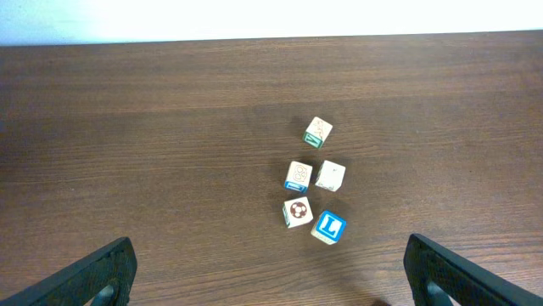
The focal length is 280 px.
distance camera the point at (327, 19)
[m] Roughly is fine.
0.49 meters
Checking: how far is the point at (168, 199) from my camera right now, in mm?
375 millimeters
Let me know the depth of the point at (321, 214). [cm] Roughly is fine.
35 centimeters
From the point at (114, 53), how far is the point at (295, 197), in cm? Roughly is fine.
39 centimeters
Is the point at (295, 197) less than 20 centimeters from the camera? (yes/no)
no
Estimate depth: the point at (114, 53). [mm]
473 millimeters
